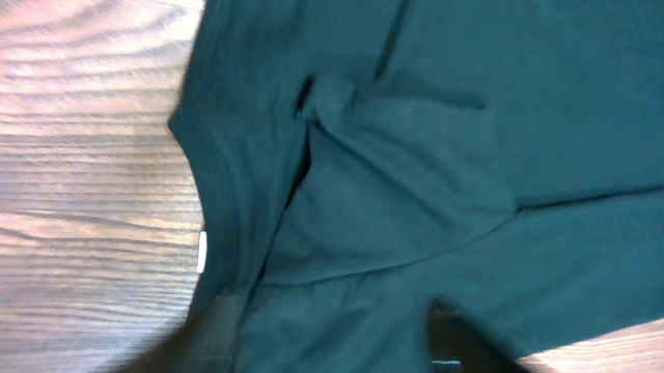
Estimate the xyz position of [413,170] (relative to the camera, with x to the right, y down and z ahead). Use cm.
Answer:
(5.6, -1.2, 23.6)

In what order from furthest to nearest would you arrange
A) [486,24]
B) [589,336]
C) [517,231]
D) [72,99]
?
[589,336] > [517,231] > [486,24] > [72,99]

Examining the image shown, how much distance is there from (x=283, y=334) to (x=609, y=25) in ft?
1.129

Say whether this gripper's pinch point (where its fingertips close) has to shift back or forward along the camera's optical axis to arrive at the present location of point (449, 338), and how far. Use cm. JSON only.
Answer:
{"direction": "back", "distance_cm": 2.7}

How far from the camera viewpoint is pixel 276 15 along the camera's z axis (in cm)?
19.8

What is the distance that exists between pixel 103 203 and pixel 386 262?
18.1 centimetres

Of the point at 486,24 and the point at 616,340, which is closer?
the point at 486,24

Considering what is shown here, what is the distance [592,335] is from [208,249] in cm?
34.7

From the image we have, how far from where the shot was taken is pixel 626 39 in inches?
10.75

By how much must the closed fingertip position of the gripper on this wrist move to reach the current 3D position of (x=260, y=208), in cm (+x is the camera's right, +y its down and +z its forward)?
(-4.4, -2.0, 11.5)

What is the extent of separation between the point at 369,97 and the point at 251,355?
0.615 ft

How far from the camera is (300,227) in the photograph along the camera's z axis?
219 millimetres

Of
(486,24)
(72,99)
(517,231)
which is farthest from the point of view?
(517,231)

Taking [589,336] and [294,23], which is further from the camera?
[589,336]

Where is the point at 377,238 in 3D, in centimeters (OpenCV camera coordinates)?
(3.0, 3.6, 23.6)

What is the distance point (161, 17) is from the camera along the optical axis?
0.594 feet

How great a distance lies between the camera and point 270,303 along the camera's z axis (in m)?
0.221

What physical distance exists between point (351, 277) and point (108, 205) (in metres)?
0.156

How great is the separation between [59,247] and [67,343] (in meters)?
0.058

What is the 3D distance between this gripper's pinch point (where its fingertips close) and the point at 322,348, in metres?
0.163

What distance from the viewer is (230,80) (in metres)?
0.196

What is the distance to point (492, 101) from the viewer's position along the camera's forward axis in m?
0.246

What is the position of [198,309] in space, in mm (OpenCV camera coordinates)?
(-85, 76, 210)

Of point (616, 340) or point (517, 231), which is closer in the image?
point (517, 231)

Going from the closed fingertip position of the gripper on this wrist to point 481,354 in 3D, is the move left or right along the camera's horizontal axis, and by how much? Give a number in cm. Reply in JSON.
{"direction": "right", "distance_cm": 2.8}

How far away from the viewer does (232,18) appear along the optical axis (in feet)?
0.627

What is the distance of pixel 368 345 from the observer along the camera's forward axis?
0.248m
